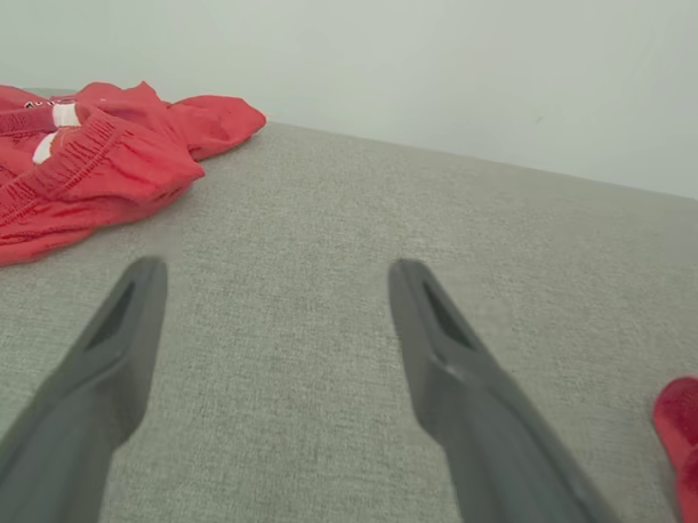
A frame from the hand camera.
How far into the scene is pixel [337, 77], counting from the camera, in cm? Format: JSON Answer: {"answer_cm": 64.4}
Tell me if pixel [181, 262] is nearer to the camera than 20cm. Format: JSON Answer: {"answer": false}
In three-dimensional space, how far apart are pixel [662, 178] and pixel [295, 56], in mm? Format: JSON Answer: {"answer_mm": 465}
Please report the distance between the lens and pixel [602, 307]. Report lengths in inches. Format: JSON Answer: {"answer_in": 12.6}
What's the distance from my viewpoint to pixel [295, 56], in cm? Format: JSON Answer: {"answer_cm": 63.0}
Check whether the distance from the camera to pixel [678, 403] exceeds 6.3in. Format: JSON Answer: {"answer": true}
